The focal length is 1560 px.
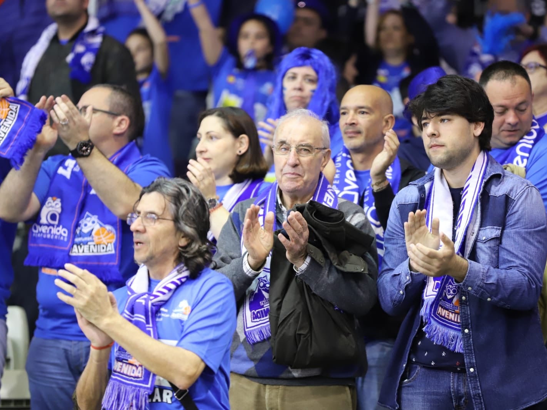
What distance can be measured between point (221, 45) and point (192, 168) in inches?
202

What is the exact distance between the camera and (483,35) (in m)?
12.0

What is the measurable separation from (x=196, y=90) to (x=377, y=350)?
5.92 metres

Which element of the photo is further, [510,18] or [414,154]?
[510,18]

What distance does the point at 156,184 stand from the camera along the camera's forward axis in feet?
19.5

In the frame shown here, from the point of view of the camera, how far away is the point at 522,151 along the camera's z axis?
7.40 meters

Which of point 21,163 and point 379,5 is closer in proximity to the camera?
point 21,163

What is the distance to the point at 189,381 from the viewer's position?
518cm

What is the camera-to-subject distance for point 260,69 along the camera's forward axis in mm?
11532

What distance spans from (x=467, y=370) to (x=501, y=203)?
0.65m

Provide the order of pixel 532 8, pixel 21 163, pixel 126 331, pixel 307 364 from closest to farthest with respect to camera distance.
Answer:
1. pixel 126 331
2. pixel 307 364
3. pixel 21 163
4. pixel 532 8

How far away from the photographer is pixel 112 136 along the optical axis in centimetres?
828

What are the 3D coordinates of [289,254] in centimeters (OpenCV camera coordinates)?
(6, 19, 603)

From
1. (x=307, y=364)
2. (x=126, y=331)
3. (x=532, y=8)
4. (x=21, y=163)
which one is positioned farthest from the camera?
(x=532, y=8)

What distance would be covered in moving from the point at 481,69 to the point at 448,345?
6.19m

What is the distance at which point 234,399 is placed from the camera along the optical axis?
6434mm

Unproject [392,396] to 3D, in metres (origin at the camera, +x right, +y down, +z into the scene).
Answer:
(0.46, 0.74, 6.05)

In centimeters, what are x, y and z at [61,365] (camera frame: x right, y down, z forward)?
(-104, 78, 761)

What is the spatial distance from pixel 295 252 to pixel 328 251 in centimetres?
16

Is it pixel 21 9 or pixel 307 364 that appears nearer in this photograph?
pixel 307 364

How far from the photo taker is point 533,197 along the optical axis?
585cm

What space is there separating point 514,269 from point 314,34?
271 inches

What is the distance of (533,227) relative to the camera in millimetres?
5763
